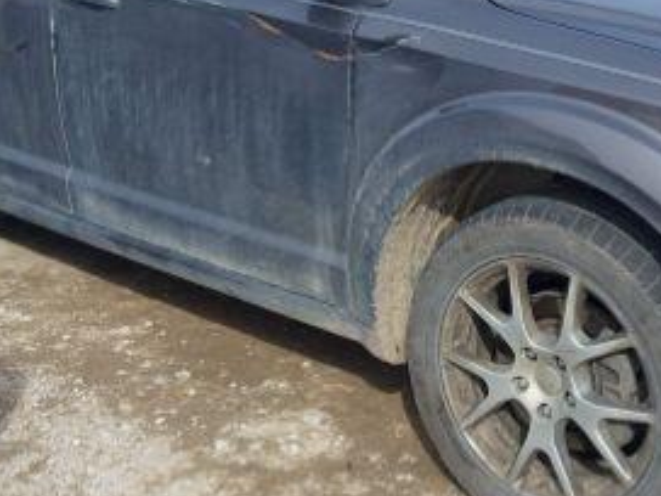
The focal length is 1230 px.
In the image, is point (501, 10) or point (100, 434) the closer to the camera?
point (501, 10)

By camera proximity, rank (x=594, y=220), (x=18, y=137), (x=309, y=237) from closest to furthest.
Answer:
1. (x=594, y=220)
2. (x=309, y=237)
3. (x=18, y=137)

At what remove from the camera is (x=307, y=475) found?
3.14 meters

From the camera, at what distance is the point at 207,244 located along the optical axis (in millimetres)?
3382

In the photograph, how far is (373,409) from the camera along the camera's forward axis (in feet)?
11.3

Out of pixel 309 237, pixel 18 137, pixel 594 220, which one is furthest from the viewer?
pixel 18 137

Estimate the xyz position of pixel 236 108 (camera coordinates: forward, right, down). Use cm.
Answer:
(316, -24, -36)

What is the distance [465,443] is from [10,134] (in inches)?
72.1

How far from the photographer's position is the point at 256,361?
375 centimetres

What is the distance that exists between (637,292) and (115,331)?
201 cm

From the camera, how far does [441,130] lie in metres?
2.72

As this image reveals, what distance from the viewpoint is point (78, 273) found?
450cm

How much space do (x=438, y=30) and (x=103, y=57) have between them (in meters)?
1.15

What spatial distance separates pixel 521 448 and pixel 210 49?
127 cm

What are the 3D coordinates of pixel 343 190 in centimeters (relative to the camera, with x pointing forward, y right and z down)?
(299, 3, -14)

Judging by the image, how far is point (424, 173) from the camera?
9.09 ft

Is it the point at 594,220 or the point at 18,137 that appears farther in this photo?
the point at 18,137

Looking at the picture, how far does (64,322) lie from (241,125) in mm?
1235

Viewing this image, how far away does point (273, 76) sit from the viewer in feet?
10.0

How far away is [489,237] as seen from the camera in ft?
8.85

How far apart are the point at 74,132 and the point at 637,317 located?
74.1 inches

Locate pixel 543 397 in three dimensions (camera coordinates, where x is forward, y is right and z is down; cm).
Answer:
(274, 47, 33)
